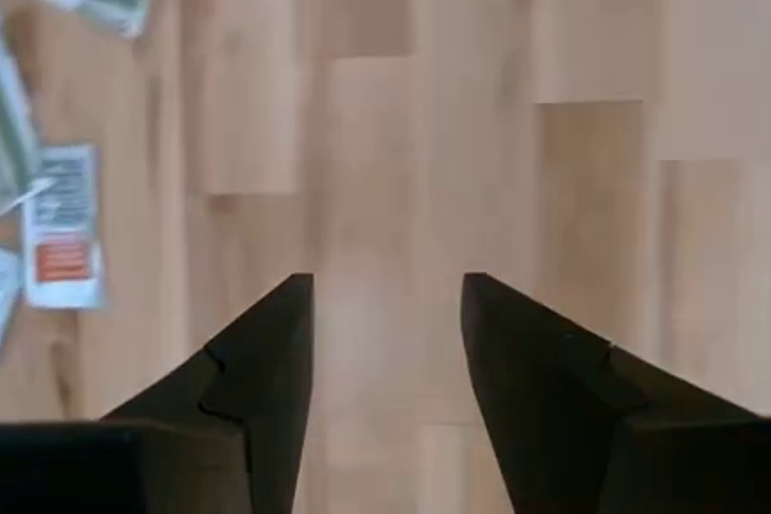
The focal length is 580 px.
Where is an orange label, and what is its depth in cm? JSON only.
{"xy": [59, 255], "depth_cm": 22.3}
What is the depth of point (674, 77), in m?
0.203
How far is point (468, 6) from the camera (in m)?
0.208
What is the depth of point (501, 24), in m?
0.207
